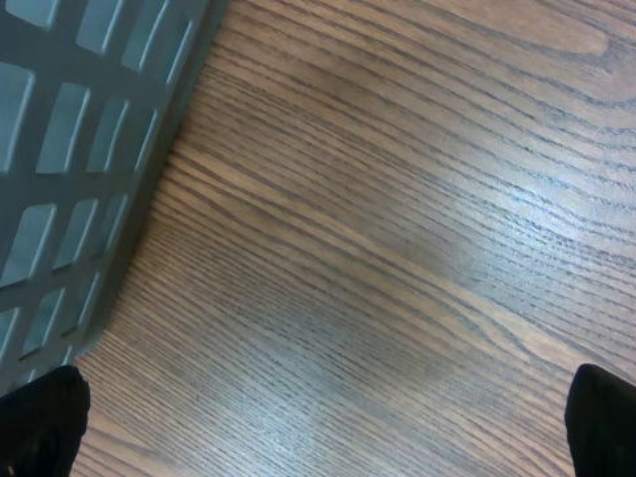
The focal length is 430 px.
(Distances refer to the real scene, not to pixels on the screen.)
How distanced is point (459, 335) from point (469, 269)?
3.3cm

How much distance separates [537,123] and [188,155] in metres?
0.17

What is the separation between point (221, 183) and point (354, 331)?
0.10 metres

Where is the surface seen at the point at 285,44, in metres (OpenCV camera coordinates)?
(-0.016, -0.094, 0.208)

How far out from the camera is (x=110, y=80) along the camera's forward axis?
15.3 centimetres

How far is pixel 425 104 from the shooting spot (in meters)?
0.20

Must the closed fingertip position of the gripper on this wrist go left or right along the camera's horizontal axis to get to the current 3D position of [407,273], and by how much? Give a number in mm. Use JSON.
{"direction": "right", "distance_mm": 44}

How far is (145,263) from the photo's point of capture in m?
0.23

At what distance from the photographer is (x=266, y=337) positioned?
8.82 inches

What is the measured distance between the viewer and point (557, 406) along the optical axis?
7.4cm

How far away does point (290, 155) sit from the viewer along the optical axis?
21.3 centimetres

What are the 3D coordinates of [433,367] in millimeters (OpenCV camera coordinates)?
(57, 63, 210)

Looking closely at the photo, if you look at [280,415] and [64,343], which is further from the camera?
[280,415]

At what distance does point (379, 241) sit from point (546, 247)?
0.249 ft

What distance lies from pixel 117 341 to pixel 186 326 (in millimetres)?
44

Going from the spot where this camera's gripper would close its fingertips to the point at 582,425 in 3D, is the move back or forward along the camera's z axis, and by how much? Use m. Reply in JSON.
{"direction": "back", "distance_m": 0.028}

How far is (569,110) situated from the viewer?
19.0 cm

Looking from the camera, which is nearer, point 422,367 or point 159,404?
point 422,367

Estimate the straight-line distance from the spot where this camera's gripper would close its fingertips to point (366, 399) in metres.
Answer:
0.13

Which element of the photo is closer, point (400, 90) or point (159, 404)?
point (400, 90)

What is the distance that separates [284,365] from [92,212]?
118 millimetres

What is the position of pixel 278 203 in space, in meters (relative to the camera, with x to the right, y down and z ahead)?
(-0.020, -0.018, 0.216)

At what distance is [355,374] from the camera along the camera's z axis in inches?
8.56

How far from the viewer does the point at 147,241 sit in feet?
0.76

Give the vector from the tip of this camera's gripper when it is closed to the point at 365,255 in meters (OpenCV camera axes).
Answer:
(0.024, -0.026, 0.116)
